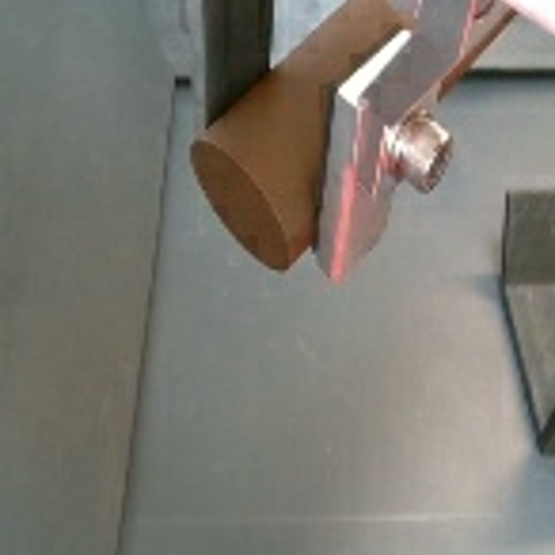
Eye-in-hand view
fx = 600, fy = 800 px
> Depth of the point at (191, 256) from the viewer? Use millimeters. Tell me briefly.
Around 365 mm.
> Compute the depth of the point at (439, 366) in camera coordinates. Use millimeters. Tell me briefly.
I'd say 329 mm.
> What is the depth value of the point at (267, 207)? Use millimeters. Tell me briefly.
Approximately 142 mm.
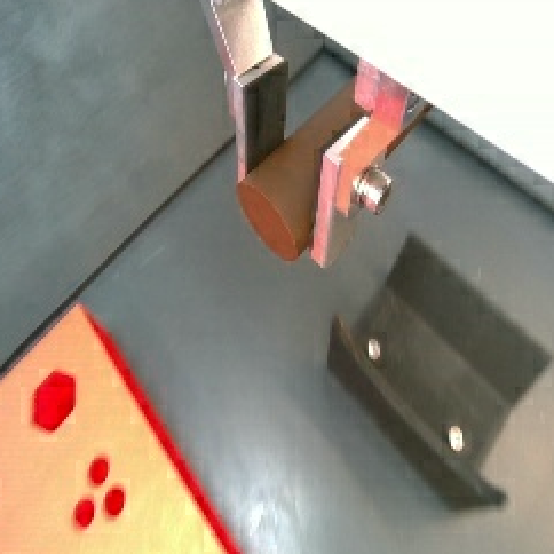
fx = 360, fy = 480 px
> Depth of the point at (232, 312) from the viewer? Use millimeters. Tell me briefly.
Around 327 mm.
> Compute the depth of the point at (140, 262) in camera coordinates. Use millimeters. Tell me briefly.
I'd say 355 mm.
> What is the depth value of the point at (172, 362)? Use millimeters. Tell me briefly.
Approximately 313 mm.
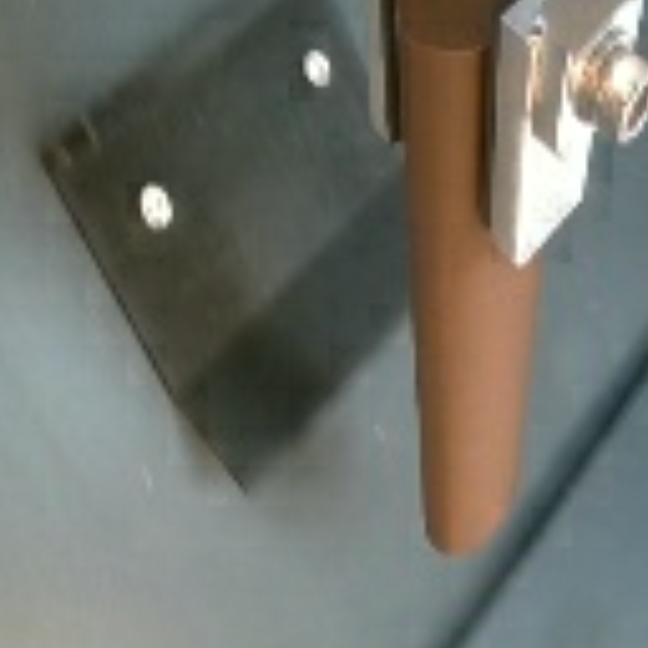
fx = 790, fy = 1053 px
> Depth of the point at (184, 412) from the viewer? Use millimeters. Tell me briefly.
Around 290 mm.
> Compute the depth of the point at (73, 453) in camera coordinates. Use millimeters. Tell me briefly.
I'd say 284 mm.
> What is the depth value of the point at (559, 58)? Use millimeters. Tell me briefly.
Approximately 109 mm.
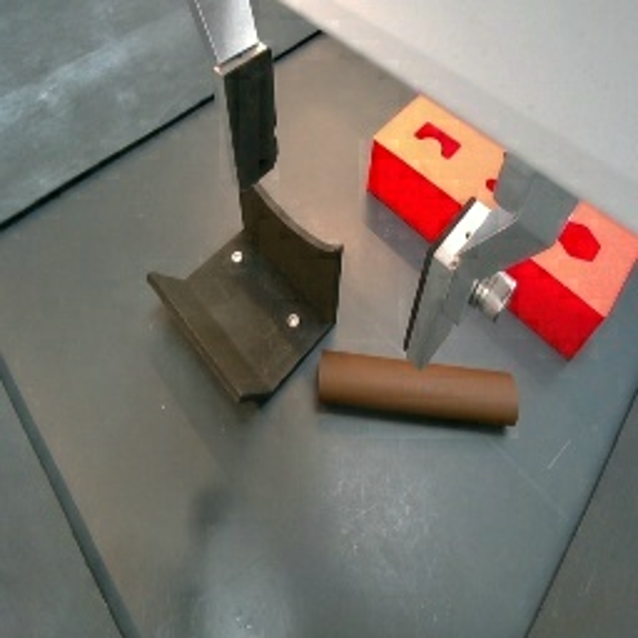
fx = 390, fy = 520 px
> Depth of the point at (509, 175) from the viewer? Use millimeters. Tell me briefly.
Around 91 mm.
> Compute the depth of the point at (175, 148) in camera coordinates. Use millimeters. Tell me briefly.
I'd say 446 mm.
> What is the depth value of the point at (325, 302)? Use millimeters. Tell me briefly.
Approximately 328 mm.
